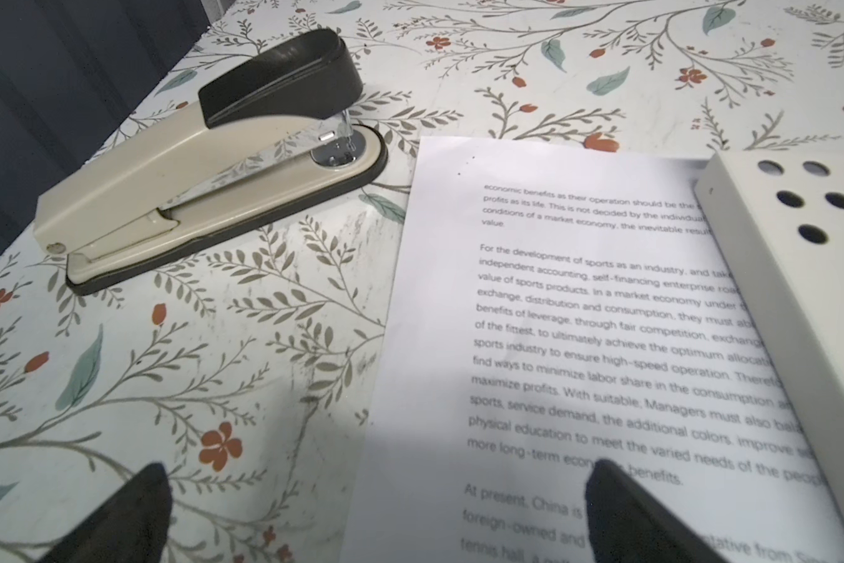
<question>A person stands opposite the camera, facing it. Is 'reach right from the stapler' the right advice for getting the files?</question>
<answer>no</answer>
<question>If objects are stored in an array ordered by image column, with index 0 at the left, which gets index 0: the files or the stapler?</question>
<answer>the stapler</answer>
